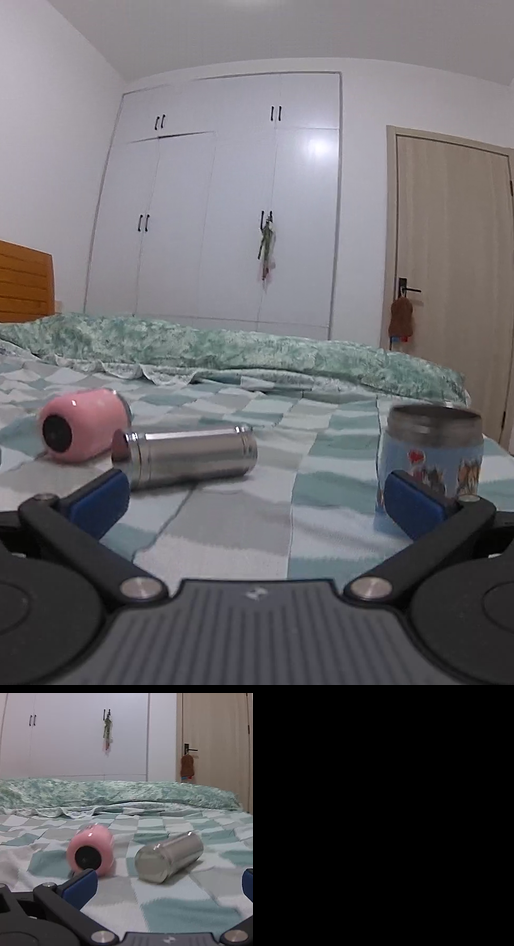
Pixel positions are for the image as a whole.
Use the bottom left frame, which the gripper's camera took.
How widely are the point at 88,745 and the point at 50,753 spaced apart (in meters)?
0.422

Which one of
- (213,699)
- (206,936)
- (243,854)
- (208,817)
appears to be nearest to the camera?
(206,936)

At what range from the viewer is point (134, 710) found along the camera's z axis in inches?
87.03

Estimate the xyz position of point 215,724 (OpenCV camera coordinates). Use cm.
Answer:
(93.3, -104.9, 219.9)

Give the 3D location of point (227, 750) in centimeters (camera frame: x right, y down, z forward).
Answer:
(107.9, -76.3, 223.4)

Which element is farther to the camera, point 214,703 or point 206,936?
point 214,703

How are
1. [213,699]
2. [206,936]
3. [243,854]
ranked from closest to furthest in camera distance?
[206,936]
[243,854]
[213,699]

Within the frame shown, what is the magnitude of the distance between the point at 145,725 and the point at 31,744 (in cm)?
127.5

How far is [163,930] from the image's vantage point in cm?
21.4

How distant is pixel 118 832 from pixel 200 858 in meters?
0.324

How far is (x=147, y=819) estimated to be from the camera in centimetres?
96.7

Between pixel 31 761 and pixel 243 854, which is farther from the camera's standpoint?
pixel 31 761

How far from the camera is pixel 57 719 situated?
224.2 centimetres

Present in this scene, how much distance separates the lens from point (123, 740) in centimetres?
225.5

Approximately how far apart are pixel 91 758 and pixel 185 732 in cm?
102.3

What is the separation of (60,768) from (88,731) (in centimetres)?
47.4

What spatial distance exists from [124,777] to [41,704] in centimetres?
129.9

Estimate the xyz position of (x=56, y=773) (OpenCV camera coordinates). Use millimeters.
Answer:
(-756, -477, 2317)

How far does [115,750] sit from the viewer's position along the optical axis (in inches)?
89.41

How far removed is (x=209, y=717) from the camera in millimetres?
2193

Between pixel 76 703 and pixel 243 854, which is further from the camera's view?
pixel 76 703

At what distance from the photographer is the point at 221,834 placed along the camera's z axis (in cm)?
61.5

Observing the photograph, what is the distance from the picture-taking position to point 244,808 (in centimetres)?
231.3
